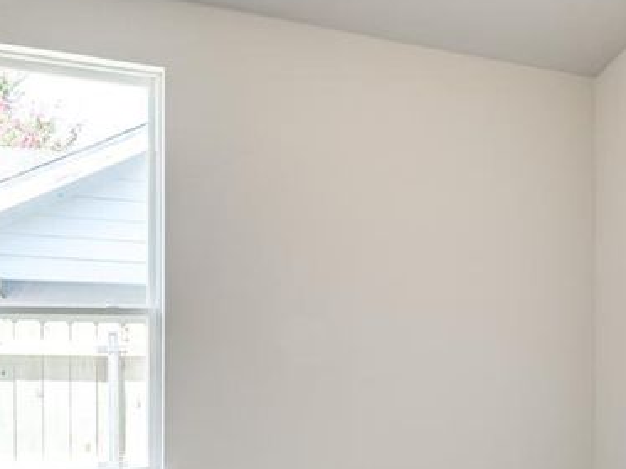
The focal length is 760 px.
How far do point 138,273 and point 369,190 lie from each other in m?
1.03

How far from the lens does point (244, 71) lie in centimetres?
332

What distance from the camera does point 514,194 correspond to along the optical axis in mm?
3703

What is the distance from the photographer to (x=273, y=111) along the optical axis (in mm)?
3345

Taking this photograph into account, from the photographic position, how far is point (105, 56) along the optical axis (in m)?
3.17

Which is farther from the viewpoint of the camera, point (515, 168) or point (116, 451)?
point (515, 168)

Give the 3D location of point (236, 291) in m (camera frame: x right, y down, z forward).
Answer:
(-0.30, 0.24, 3.21)

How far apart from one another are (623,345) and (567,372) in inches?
12.6

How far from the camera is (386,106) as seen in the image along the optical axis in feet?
11.6

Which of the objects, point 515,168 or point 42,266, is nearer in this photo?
point 42,266

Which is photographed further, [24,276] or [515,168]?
[515,168]

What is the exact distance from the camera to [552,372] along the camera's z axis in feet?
12.1

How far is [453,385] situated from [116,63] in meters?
1.96

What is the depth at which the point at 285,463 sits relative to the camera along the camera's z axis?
3.21m

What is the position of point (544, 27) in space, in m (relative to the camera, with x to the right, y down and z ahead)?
(1.08, -0.95, 3.52)

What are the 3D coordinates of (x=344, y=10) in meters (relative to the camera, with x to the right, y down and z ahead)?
(0.15, -0.93, 3.36)

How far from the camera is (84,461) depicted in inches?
120

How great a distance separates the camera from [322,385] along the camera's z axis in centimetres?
330

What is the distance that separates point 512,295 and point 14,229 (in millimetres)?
2155

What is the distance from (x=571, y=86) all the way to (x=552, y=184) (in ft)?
1.71

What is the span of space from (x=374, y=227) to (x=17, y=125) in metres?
1.43
